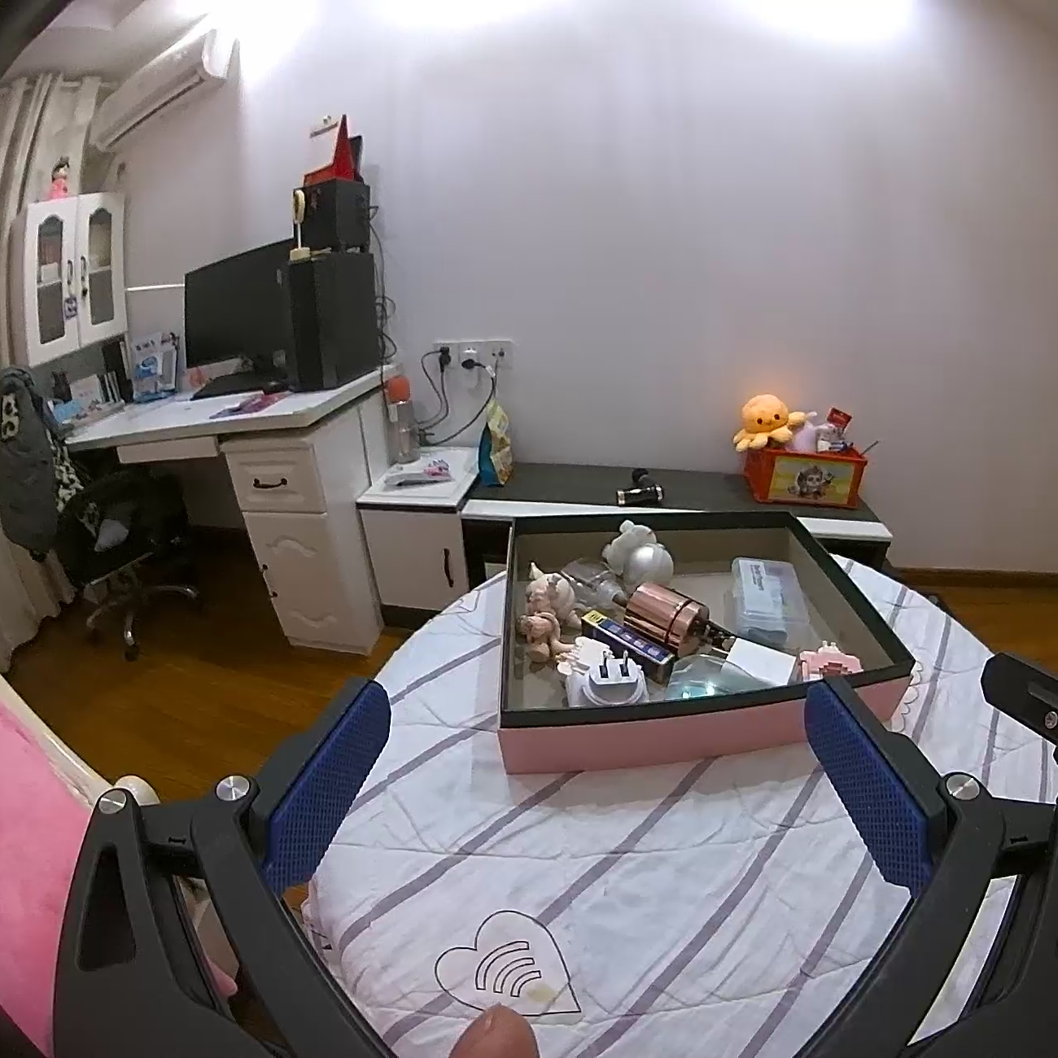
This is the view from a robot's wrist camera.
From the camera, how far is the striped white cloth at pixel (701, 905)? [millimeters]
206
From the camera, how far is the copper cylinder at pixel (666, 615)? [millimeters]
361
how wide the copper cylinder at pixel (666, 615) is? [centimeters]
3.9
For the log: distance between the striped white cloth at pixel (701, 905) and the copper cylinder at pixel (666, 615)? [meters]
0.205
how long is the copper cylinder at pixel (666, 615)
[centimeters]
5.8
